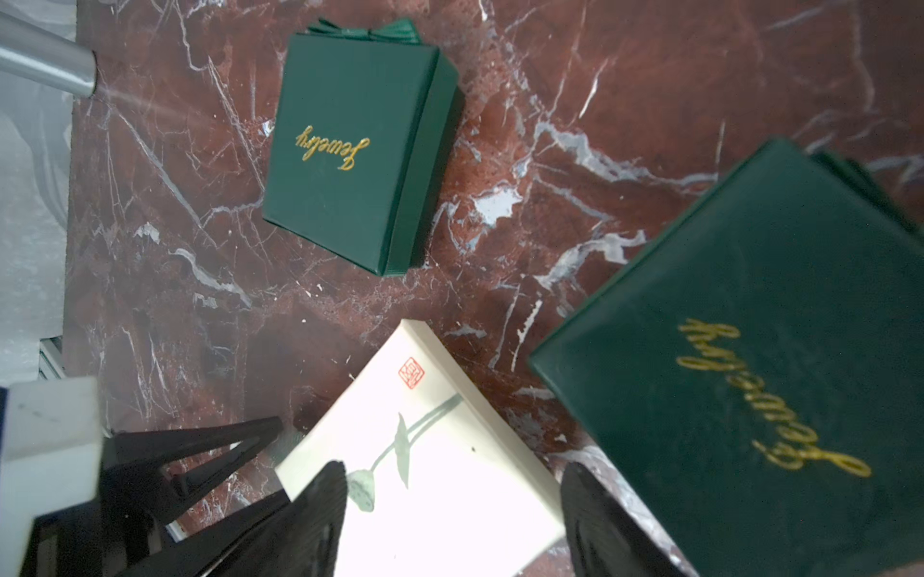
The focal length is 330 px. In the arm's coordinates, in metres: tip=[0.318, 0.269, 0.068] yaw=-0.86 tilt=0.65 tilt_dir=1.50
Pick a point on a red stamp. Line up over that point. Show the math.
Red stamp: pixel (412, 373)
Where the gripper would land: (482, 442)
Gap right in the image ≈ -0.029 m
Gap up in the image ≈ 0.020 m
Image right, in the arm's axes = (cos(yaw), sin(yaw)) = (cos(-0.86), sin(-0.86)) = (0.652, -0.758)
Image up, in the arm's axes = (-sin(yaw), cos(yaw)) = (0.758, 0.652)
Move = gap right · image right + gap up · image up = -0.029 · (0.652, -0.758) + 0.020 · (0.758, 0.652) = (-0.004, 0.035) m
New position = tip + move = (0.318, 0.269) + (-0.004, 0.035) = (0.314, 0.304) m
Distance to move = √((-0.004)² + 0.035²) = 0.035 m
Lined up before the move (within 0.02 m)? 0.035 ≥ 0.02, so no
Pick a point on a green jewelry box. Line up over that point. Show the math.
Green jewelry box: pixel (370, 99)
Where the gripper would land: (482, 442)
Gap right in the image ≈ -0.050 m
Gap up in the image ≈ 0.122 m
Image right, in the arm's axes = (cos(yaw), sin(yaw)) = (cos(-0.86), sin(-0.86)) = (0.652, -0.758)
Image up, in the arm's axes = (-sin(yaw), cos(yaw)) = (0.758, 0.652)
Move = gap right · image right + gap up · image up = -0.050 · (0.652, -0.758) + 0.122 · (0.758, 0.652) = (0.060, 0.117) m
New position = tip + move = (0.318, 0.269) + (0.060, 0.117) = (0.378, 0.386) m
Distance to move = √(0.060² + 0.117²) = 0.131 m
Lined up before the move (within 0.02 m)? 0.131 ≥ 0.02, so no
